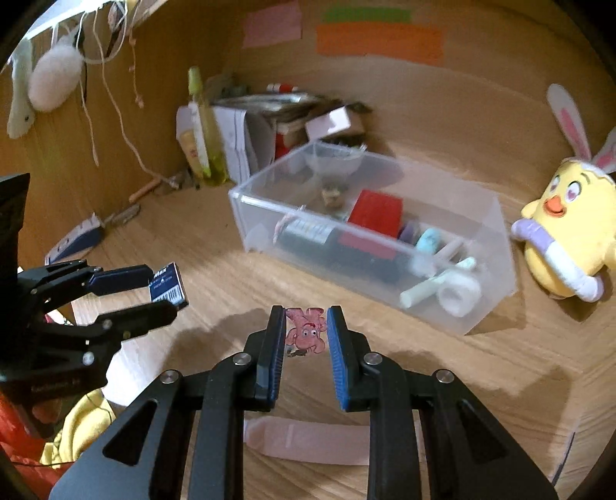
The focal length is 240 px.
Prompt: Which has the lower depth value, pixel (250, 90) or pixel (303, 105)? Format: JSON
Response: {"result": "pixel (303, 105)"}

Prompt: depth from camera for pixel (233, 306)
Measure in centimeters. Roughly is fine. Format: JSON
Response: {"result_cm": 22}

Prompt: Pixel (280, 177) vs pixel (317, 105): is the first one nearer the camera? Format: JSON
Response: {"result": true}

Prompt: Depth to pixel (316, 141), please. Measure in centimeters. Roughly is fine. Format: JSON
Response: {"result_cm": 31}

